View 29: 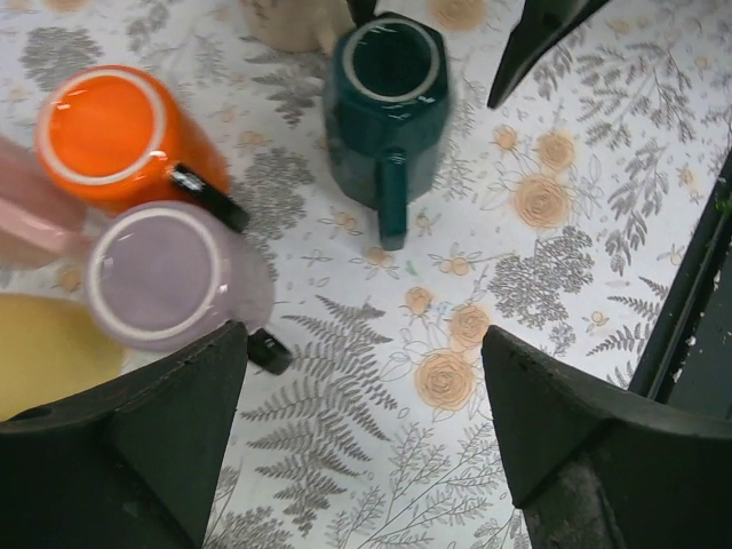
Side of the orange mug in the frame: left.
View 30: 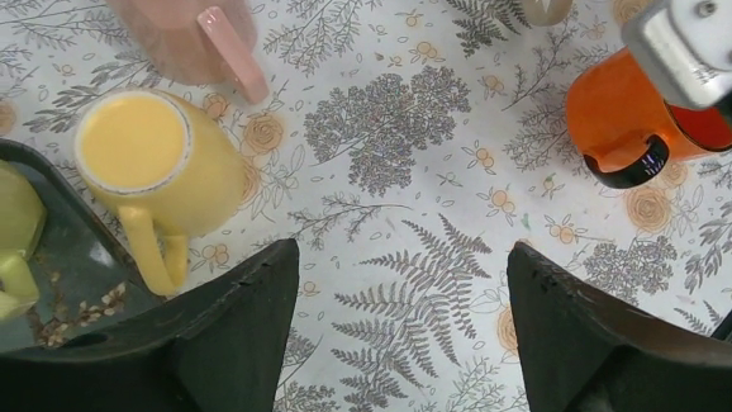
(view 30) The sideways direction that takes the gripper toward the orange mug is right.
